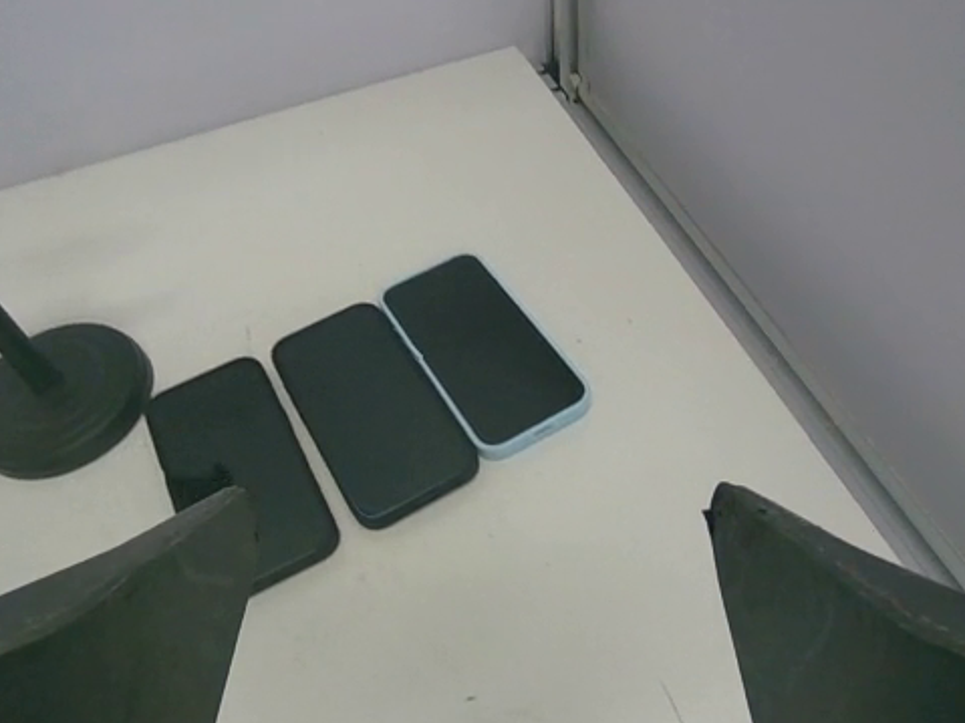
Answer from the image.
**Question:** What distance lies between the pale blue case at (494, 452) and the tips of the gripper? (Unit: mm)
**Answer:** 284 mm.

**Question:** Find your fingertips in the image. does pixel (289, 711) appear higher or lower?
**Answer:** Lower.

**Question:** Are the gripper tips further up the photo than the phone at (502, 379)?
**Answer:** No.

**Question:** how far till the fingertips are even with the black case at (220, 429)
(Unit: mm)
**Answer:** 200 mm.

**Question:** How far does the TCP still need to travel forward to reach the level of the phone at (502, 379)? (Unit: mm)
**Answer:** 223 mm.

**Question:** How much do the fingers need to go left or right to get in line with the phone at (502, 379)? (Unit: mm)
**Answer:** 8 mm to the right.

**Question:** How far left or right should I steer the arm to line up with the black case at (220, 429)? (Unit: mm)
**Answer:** 155 mm to the left.

